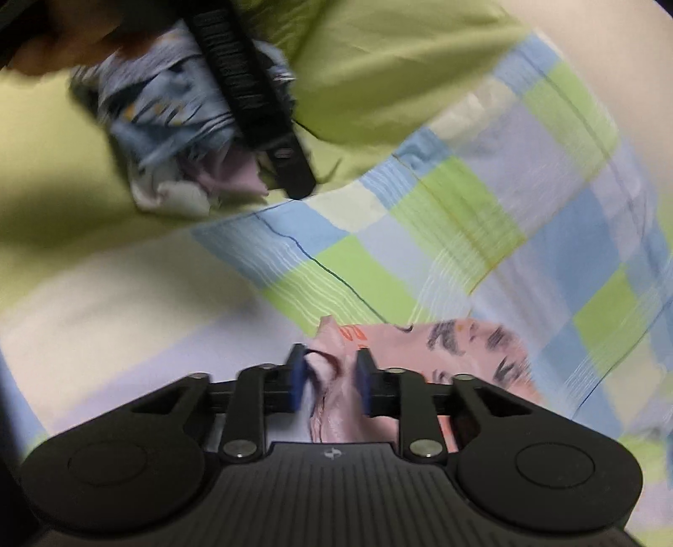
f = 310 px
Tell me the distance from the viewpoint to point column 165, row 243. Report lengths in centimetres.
17 cm
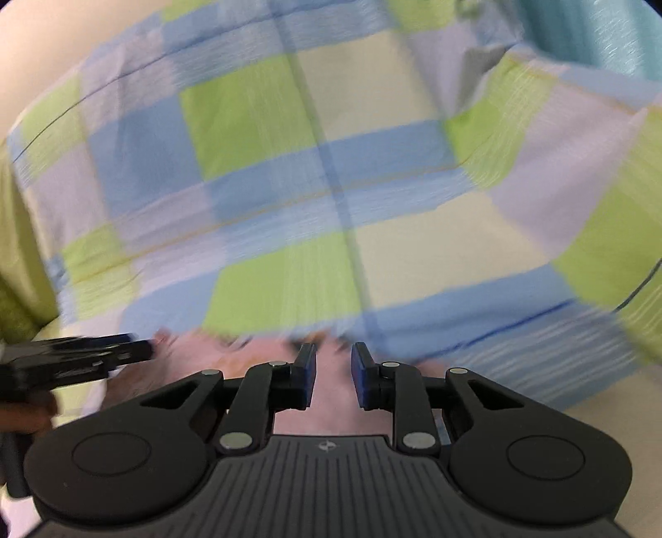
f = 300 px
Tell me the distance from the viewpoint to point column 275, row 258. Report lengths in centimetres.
38 cm
